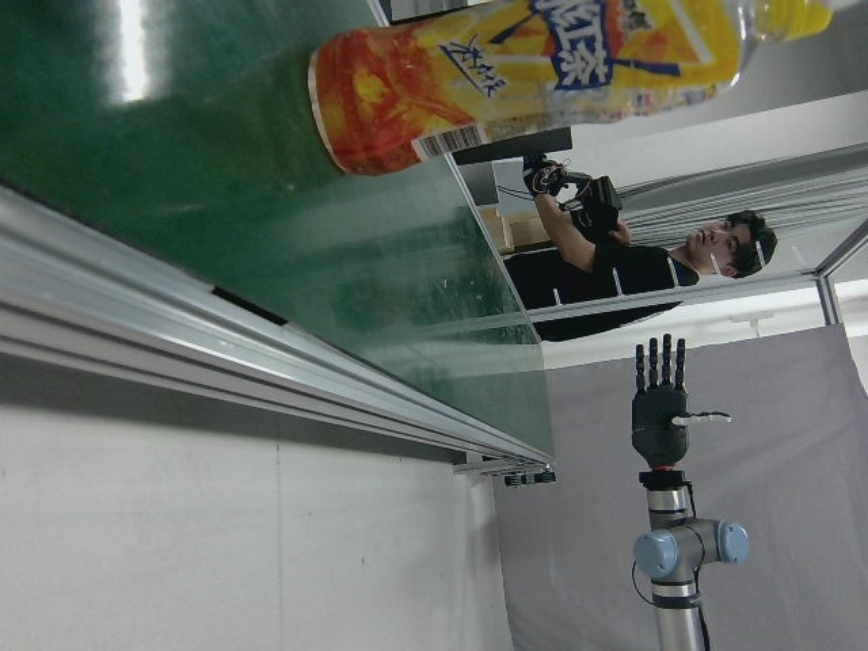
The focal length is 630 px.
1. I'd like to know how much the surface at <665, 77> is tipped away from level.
roughly 88 degrees
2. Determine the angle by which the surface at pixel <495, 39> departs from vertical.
roughly 0 degrees
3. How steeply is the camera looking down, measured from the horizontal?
roughly 13 degrees
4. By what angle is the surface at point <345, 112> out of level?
roughly 88 degrees
